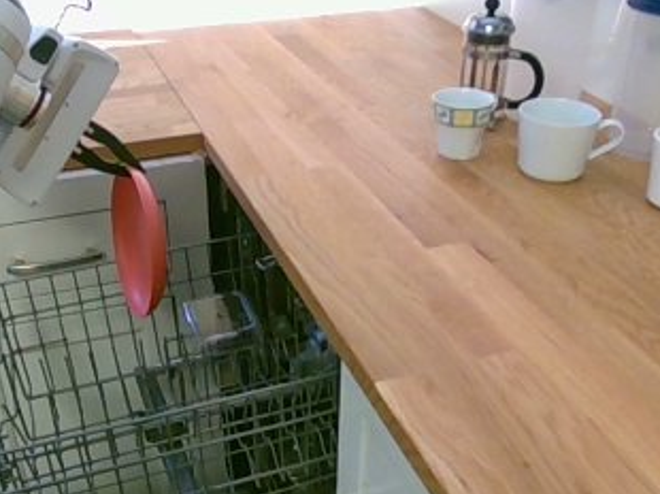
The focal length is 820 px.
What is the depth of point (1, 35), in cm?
77.1
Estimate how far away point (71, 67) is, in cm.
93.6
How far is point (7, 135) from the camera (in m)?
0.921
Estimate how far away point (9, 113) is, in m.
0.891
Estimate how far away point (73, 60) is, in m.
0.933
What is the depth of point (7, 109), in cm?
88.7
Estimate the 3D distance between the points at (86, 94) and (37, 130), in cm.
7.0
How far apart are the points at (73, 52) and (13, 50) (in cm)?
14.3
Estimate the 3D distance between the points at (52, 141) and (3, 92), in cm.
16.2
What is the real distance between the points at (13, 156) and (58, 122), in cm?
6.4
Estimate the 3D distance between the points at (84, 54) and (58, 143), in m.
0.106
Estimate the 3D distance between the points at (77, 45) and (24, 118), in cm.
10.1
